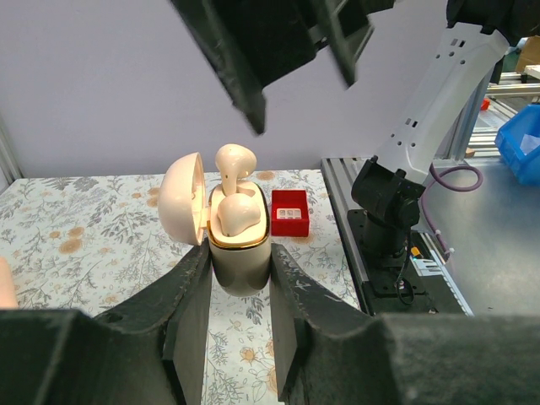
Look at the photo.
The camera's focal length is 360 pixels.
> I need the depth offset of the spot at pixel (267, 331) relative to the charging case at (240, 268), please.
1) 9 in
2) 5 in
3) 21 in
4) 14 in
4
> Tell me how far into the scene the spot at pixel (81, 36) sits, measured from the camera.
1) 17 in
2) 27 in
2
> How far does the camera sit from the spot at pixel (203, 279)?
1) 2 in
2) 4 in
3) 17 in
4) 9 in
2
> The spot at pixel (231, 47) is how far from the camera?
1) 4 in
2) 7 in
2
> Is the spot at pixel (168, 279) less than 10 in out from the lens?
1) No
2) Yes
2
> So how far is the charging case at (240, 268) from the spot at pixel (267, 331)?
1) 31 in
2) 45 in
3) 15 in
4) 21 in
3
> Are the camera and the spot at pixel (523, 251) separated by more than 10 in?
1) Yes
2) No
1
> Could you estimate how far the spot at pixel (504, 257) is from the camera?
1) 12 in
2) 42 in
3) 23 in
3
